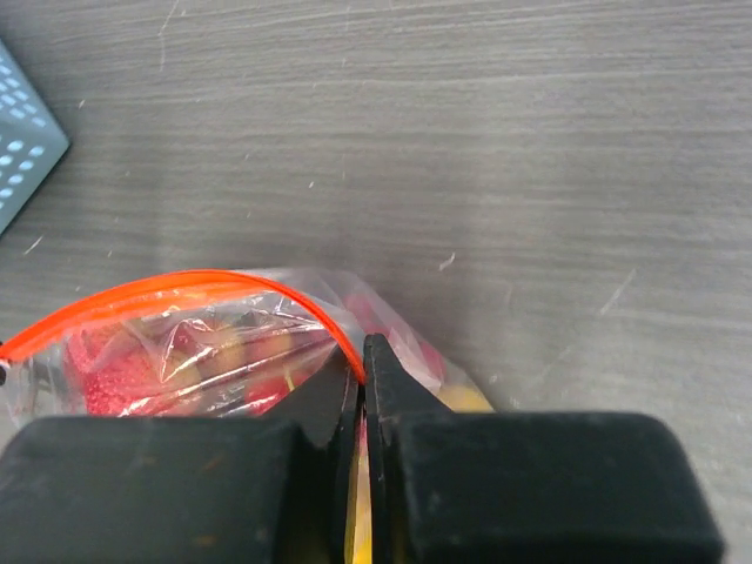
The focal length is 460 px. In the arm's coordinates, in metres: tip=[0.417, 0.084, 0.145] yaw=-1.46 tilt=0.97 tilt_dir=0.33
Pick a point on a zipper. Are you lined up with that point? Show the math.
Zipper: pixel (126, 296)
Spot straight below the gripper: (434, 330)
Offset right in the picture ~ -0.115 m
Offset up in the picture ~ 0.017 m
Picture right, in the arm's axes = (cos(yaw), sin(yaw)) = (cos(-1.46), sin(-1.46)) = (0.111, -0.994)
Picture up, in the arm's axes = (-sin(yaw), cos(yaw)) = (0.994, 0.111)
Move = offset right * picture right + offset up * picture up = -0.115 * (0.111, -0.994) + 0.017 * (0.994, 0.111) = (0.004, 0.116) m
Target = tip + move = (0.417, 0.084) + (0.004, 0.116) = (0.421, 0.200) m
Distance to move = sqrt(0.004**2 + 0.116**2) = 0.116 m
Lined up (within 0.02 m)? 0.116 >= 0.02, so no
